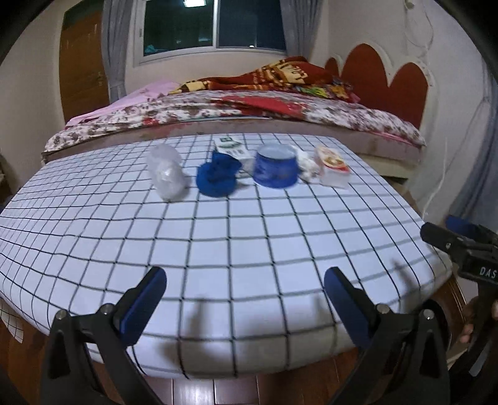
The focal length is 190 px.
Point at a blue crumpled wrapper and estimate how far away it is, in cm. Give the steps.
Location: (218, 176)
Endpoints: (212, 197), (222, 153)
Span in pixels = √((222 − 212)² + (197 − 153)²) = 45 px
True span ≈ 6.5 cm
Depth = focal length × true span ÷ span in pixels = 190 × 6.5 ÷ 45 = 27.4 cm
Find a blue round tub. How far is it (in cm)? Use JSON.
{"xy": [275, 170], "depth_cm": 28.2}
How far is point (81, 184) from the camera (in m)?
0.315
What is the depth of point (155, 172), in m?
0.260
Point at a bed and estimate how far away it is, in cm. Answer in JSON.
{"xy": [249, 109], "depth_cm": 55.3}
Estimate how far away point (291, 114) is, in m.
0.557
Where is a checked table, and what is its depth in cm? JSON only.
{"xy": [249, 237], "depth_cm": 22.1}
